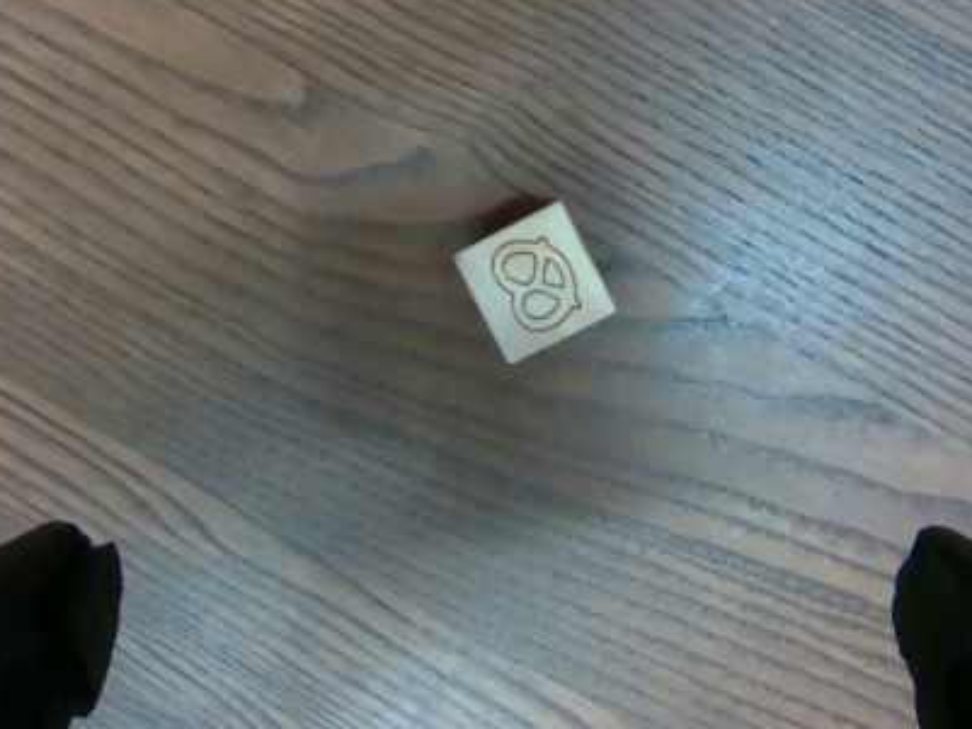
Q: Judging by the image, how wide do you think the pale football-picture cube at (532, 277) is?
[A] 13.9 cm
[B] 1.3 cm
[C] 6.4 cm
[D] 2.9 cm
A: D
